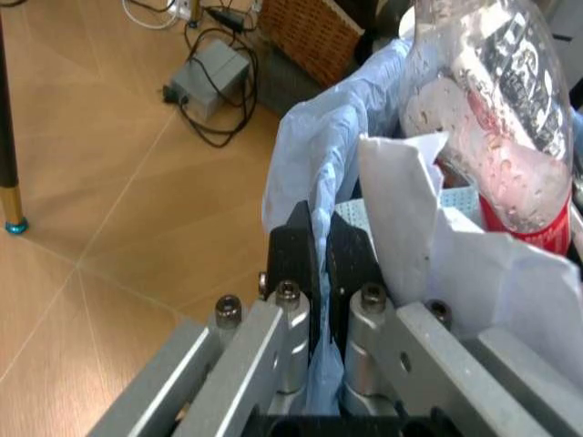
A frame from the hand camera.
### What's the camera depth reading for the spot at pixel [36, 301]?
Roughly 51.7 cm.

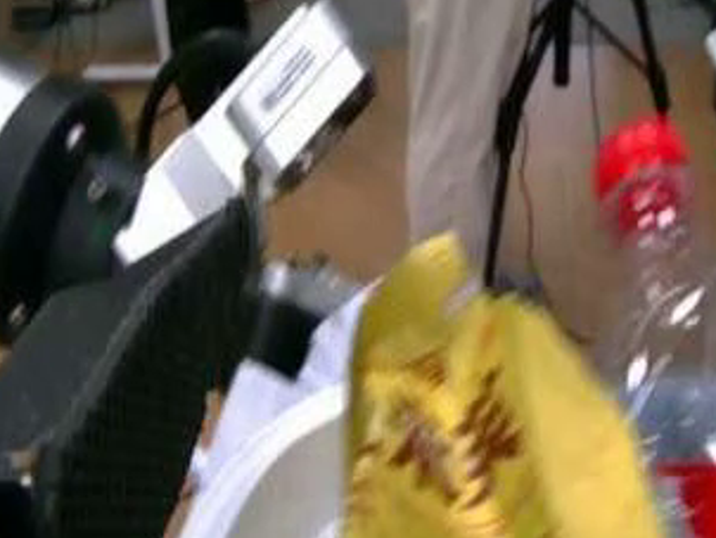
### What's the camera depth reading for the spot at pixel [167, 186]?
Roughly 25.7 cm.

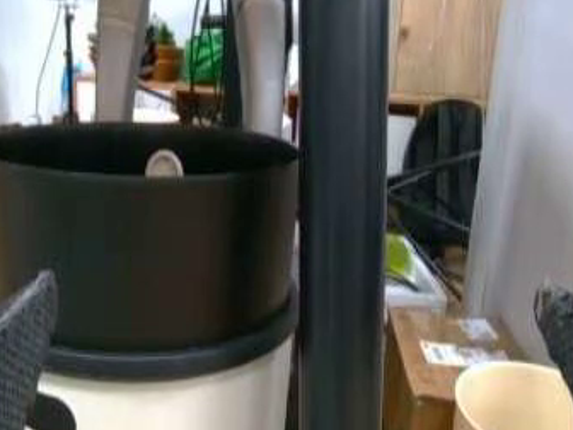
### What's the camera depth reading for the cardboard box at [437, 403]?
Roughly 78.5 cm.

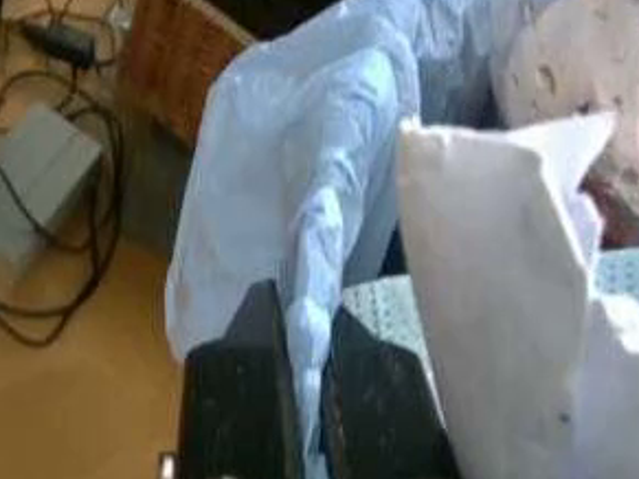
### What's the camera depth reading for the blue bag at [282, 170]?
Roughly 13.0 cm.

